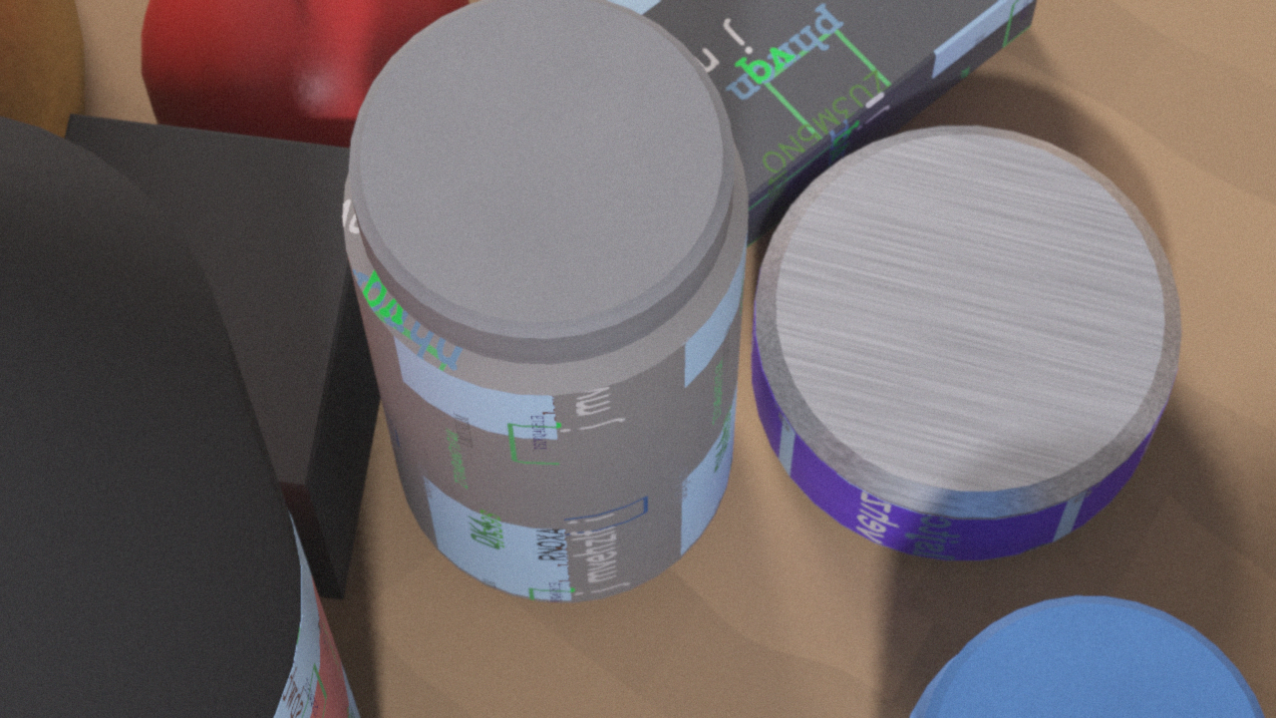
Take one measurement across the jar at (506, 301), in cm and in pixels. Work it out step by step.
Real span ≈ 6.6 cm
Opposite edges: (359, 301), (742, 301)
Apparent span = 742 - 359 = 383 px
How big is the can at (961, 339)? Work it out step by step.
Real span ≈ 8.8 cm
Opposite edges: (892, 548), (1029, 137)
Apparent span = √((1029 - 892)² + (548 - 137)²) = 433 px
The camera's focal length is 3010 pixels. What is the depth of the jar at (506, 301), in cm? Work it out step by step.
Distance = focal length · real span / apparent span = 3010 · 6.6 / 383 = 51.9 cm
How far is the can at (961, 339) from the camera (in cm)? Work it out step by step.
Distance = focal length · real span / apparent span = 3010 · 8.8 / 433 = 61.2 cm
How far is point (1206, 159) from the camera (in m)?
0.647
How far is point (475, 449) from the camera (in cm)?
53.0
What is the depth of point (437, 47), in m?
0.501
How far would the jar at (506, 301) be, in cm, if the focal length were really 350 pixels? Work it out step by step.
Distance = focal length · real span / apparent span = 350 · 6.6 / 383 = 6.0 cm
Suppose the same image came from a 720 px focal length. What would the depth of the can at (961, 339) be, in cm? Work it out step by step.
Distance = focal length · real span / apparent span = 720 · 8.8 / 433 = 14.6 cm
